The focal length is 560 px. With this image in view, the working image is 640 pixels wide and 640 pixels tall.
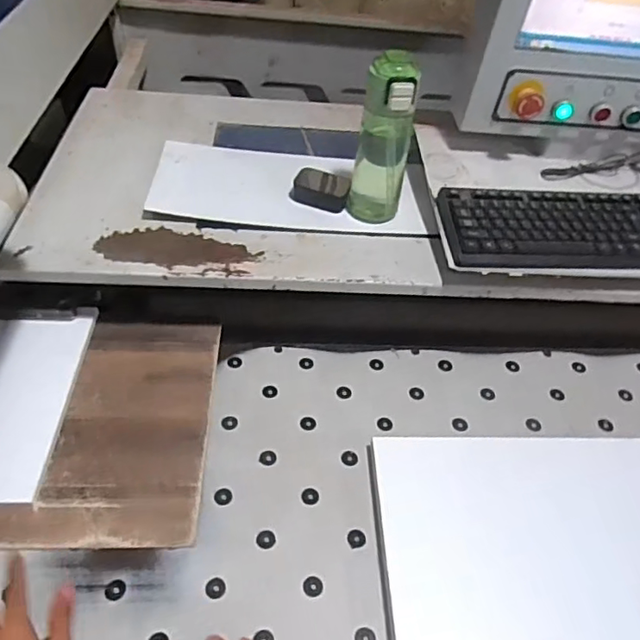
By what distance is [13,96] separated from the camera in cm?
70.7

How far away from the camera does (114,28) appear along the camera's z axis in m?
1.20

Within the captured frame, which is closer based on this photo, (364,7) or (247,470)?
(247,470)

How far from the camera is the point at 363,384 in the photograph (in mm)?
767

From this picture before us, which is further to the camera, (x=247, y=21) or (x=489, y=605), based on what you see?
(x=247, y=21)

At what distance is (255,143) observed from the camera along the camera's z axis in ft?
3.10

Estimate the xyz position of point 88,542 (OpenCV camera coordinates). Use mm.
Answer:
(-244, 235, 592)

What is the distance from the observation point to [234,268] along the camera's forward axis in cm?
73.3

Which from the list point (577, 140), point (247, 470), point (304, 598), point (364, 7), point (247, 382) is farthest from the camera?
point (364, 7)

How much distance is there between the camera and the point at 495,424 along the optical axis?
2.414 ft

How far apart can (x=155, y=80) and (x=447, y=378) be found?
97.1 centimetres

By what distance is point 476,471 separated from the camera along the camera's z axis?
2.264 ft

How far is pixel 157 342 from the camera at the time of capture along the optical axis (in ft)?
2.54

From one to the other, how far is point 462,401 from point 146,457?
1.359 ft

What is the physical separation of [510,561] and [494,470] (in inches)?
4.09

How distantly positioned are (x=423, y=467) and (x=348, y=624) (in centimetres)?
19.9

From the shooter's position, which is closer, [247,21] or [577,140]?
[577,140]

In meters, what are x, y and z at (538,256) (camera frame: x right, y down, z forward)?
(0.287, -0.083, 0.736)

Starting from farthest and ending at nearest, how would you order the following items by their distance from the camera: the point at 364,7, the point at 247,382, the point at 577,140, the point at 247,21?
the point at 364,7
the point at 247,21
the point at 577,140
the point at 247,382

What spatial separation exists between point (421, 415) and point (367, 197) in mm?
313

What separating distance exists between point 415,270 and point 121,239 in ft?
1.30

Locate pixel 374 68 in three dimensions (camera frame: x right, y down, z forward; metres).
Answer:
(0.067, -0.306, 0.684)

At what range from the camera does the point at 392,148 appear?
0.76 metres
